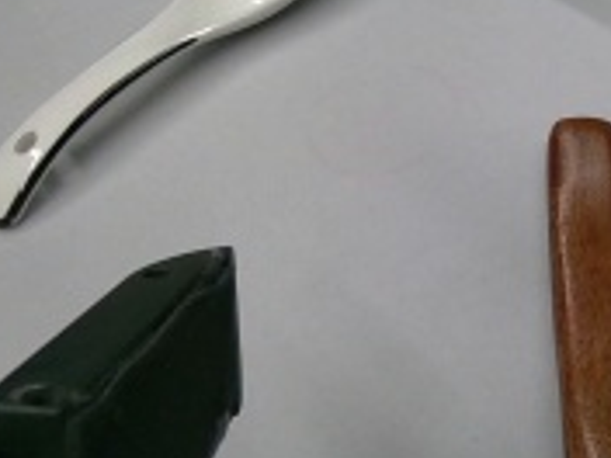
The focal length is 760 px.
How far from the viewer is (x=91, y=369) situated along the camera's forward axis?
6.6 cm

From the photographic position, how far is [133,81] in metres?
0.205

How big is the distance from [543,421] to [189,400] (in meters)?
0.074

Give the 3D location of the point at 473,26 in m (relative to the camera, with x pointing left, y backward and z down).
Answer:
(-0.045, -0.199, -0.055)

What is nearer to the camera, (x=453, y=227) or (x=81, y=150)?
(x=453, y=227)

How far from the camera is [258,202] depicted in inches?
7.08

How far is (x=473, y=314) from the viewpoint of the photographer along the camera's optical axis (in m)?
0.145

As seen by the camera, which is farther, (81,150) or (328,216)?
(81,150)

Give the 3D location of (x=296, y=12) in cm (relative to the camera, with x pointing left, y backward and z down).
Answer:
(0.2, -22.4, -6.3)

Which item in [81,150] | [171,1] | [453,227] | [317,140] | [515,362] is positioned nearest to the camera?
[515,362]

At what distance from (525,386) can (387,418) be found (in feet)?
0.085

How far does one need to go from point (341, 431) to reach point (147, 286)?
68mm

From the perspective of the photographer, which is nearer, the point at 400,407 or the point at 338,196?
the point at 400,407

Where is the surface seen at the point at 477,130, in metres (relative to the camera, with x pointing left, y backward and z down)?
(-0.041, -0.175, -0.024)

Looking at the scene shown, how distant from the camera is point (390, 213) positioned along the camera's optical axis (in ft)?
0.548

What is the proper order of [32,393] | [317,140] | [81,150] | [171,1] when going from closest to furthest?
[32,393], [317,140], [81,150], [171,1]

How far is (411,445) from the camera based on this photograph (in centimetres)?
13.2

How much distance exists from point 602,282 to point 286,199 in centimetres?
7.5

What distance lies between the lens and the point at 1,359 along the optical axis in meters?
0.171

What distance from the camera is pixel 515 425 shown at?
0.129m

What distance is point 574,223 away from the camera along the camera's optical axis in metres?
0.145

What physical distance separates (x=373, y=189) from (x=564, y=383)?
6.6 cm
